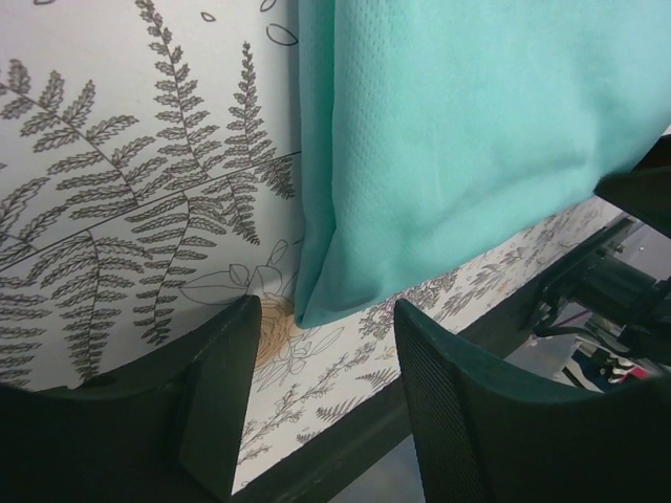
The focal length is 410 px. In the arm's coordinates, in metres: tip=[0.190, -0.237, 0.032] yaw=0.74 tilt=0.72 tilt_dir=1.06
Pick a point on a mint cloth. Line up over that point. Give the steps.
Mint cloth: pixel (459, 119)
Spot straight below the gripper: (318, 300)
Error right in the image ≈ 0.054 m
Error up in the image ≈ 0.058 m
Image right, in the arm's axes = (cos(yaw), sin(yaw)) = (cos(0.74), sin(0.74)) = (0.738, 0.674)
Image up, in the arm's axes = (-sin(yaw), cos(yaw)) = (-0.674, 0.738)
Move = error right · image right + error up · image up = 0.054 · (0.738, 0.674) + 0.058 · (-0.674, 0.738) = (0.001, 0.079) m
New position = tip + move = (0.190, -0.237) + (0.001, 0.079) = (0.191, -0.158) m
Length of the move = √(0.001² + 0.079²) = 0.079 m
Lined up already (within 0.02 m)? 0.079 ≥ 0.02, so no
